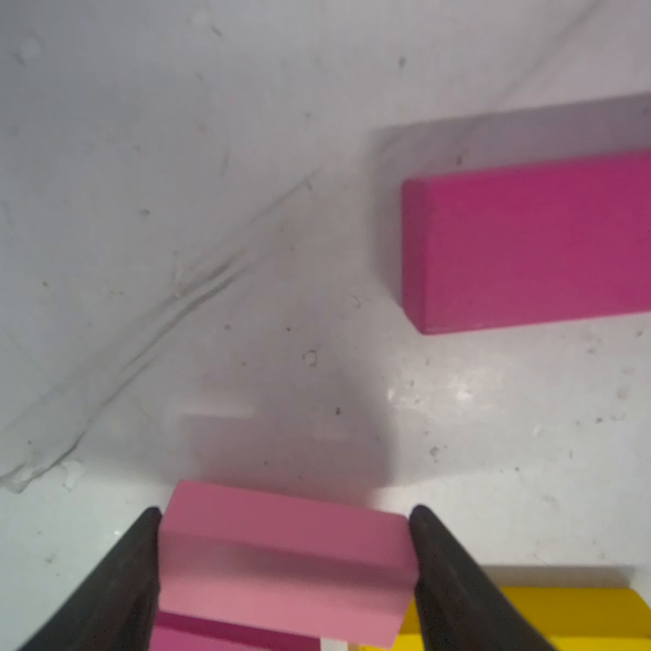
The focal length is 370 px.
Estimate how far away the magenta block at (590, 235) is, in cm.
6.7
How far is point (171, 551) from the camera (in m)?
0.085
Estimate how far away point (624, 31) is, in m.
0.069
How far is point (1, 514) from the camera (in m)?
0.112
